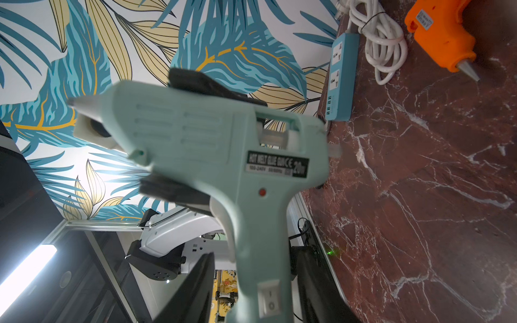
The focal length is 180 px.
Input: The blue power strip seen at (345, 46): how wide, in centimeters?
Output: Best guess: 5.3 centimeters.
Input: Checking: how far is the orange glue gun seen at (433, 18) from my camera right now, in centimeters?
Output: The depth is 20.3 centimeters.
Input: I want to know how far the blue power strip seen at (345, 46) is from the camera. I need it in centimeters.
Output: 35.7 centimeters from the camera.
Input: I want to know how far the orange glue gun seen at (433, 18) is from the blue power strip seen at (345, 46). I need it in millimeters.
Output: 166 millimeters or so.
